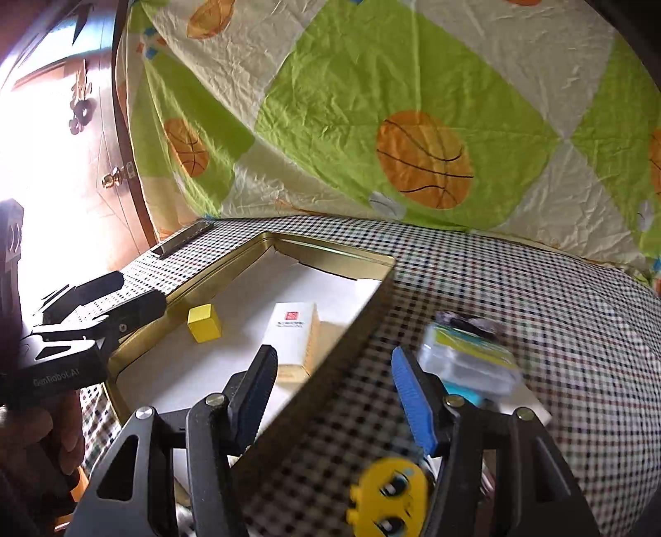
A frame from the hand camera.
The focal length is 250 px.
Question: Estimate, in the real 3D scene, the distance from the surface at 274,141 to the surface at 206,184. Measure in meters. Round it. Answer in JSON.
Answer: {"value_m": 0.20}

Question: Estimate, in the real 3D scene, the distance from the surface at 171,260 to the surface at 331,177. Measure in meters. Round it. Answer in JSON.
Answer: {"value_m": 0.34}

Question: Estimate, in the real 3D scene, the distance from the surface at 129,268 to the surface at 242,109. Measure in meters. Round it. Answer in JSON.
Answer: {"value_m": 0.41}

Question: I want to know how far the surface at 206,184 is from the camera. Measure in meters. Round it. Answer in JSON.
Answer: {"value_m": 0.49}

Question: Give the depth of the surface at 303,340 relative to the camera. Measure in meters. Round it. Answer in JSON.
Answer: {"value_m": 0.20}

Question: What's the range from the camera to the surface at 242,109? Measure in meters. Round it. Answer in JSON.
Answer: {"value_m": 0.37}

